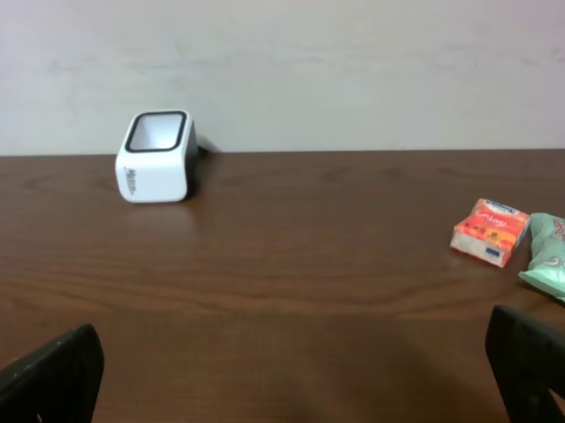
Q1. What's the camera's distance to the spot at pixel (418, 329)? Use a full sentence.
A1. The image puts the spot at pixel (418, 329) at a depth of 30.4 centimeters.

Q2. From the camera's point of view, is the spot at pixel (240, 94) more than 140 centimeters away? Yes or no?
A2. no

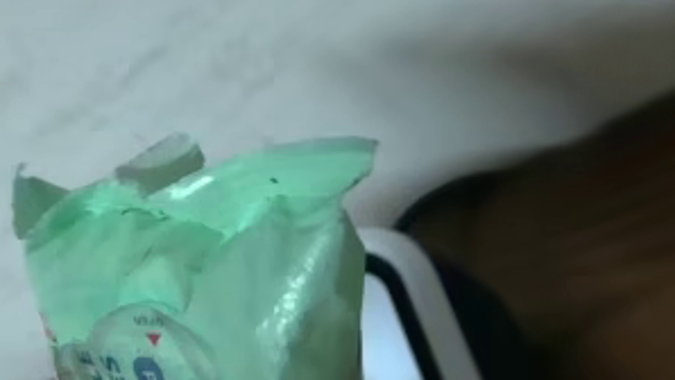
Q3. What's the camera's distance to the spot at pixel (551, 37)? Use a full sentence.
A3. The image puts the spot at pixel (551, 37) at a depth of 25.9 centimeters.

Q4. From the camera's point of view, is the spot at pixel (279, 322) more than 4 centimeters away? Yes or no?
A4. yes

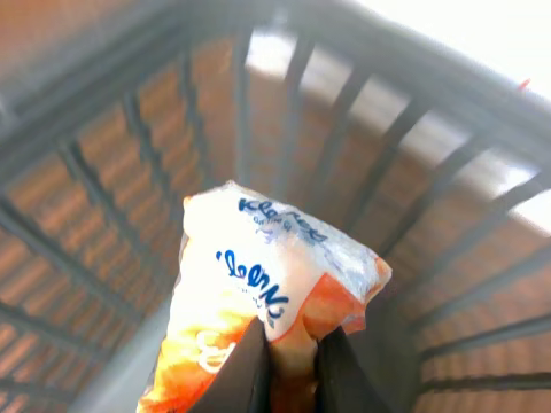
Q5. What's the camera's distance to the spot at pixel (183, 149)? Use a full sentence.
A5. The image puts the spot at pixel (183, 149) at a depth of 25.6 centimeters.

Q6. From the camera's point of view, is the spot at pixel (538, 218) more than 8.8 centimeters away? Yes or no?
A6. yes

